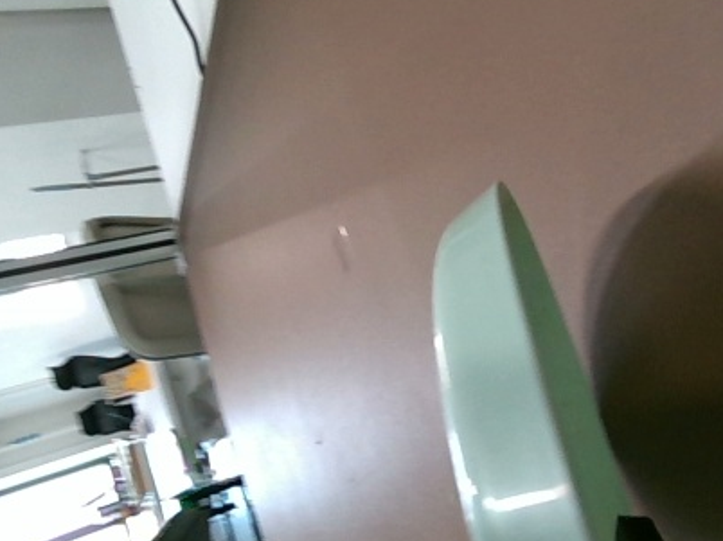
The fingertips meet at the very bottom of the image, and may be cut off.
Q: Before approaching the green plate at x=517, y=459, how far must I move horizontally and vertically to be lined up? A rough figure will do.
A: right 2 centimetres and up 2 centimetres
